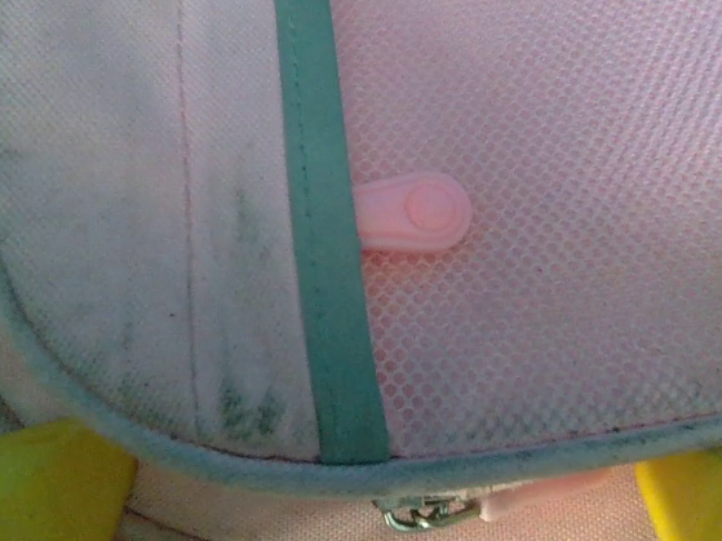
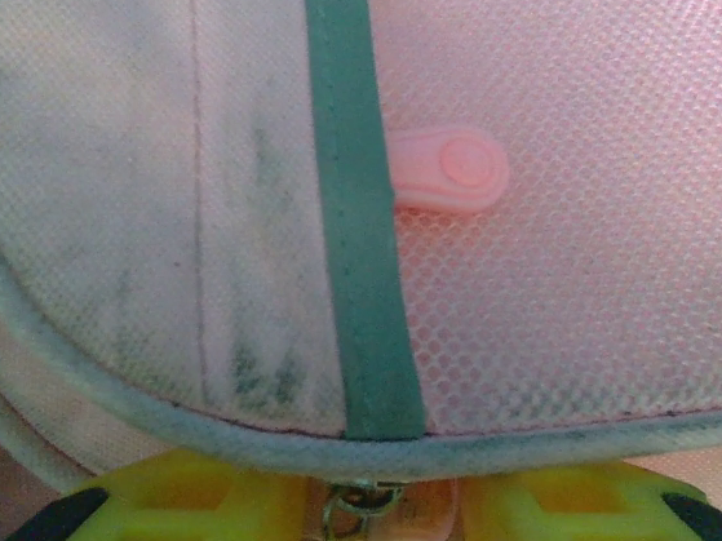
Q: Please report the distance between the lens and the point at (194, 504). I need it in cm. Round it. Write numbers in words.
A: seven centimetres
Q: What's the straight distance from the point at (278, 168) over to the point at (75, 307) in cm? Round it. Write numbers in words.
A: four centimetres
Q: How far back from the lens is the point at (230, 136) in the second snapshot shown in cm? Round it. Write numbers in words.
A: nine centimetres
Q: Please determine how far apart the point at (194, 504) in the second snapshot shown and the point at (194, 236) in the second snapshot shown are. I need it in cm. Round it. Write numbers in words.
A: four centimetres
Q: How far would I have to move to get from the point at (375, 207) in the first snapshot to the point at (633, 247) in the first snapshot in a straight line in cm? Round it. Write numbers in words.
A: five centimetres
